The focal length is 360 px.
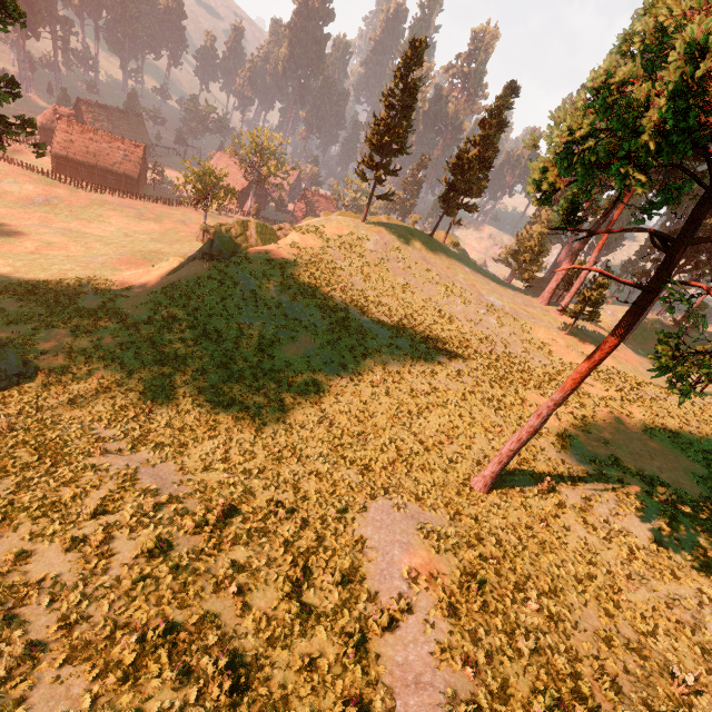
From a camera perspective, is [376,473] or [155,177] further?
[155,177]

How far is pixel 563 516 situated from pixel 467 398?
7456 millimetres

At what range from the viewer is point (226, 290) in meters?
26.7

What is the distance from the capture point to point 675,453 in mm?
20984

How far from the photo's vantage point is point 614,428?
21.8 metres

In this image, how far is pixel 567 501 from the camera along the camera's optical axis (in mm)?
15875

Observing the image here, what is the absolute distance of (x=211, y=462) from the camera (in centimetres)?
1547

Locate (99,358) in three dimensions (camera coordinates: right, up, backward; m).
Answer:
(-15.08, -0.16, -20.94)

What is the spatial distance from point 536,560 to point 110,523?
48.1 feet

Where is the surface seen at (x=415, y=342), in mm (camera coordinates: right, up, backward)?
(4438, 1037, -26547)

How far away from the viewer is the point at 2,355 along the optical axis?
1847cm

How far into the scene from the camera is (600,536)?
14.3m

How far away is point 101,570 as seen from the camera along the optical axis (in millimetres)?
9539

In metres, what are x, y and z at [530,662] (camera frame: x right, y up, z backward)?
(4.47, -7.86, -9.13)

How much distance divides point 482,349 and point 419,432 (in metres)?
14.1

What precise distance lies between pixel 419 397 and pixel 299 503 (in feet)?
30.9

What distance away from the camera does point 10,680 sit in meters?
6.99

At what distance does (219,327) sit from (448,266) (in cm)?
2660

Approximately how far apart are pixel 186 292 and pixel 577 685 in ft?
94.5

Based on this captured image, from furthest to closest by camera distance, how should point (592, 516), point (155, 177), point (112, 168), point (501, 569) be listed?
point (155, 177)
point (112, 168)
point (592, 516)
point (501, 569)

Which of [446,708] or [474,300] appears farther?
[474,300]

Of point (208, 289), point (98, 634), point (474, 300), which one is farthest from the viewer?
point (474, 300)

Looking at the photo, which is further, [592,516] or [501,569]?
[592,516]
